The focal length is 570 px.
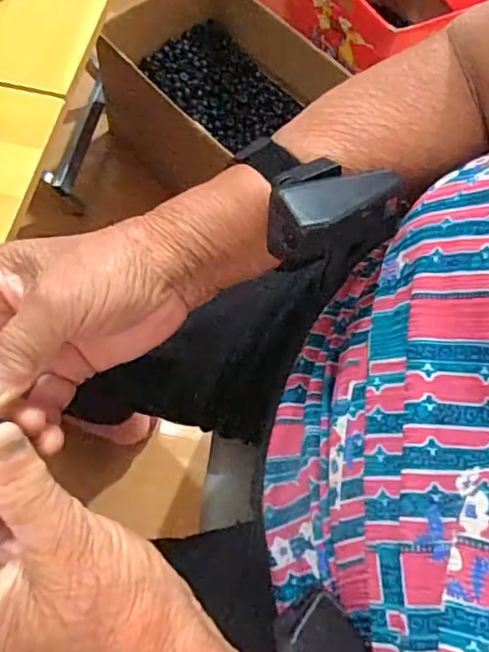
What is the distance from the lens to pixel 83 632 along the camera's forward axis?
231 millimetres

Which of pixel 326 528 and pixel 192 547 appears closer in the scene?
pixel 326 528

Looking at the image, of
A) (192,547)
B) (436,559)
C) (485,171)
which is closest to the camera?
(436,559)

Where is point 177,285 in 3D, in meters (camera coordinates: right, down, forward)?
(-0.031, -0.022, 0.276)

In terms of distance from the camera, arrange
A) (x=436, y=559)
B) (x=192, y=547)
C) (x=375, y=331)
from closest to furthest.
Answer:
(x=436, y=559) → (x=375, y=331) → (x=192, y=547)

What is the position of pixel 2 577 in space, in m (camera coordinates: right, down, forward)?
(-0.092, 0.093, 0.242)

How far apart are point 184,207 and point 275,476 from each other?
15.2 cm

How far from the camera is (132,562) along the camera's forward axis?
0.807 ft

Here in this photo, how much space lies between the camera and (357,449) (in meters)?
0.269

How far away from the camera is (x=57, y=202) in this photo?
0.943 m

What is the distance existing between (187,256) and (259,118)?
0.774 metres

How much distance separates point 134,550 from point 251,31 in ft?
3.191

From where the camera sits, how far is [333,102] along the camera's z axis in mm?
288

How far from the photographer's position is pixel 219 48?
37.56 inches

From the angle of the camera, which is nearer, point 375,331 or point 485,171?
point 485,171

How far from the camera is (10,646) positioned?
0.231 meters

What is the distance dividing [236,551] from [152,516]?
43.4 cm

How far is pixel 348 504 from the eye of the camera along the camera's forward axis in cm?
26.9

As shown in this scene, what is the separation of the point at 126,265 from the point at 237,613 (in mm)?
262

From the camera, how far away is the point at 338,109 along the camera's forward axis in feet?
0.937

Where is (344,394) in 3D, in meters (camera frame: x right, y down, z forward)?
(0.050, 0.030, 0.291)

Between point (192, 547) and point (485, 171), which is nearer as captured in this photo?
point (485, 171)

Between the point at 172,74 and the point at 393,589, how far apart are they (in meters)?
0.899
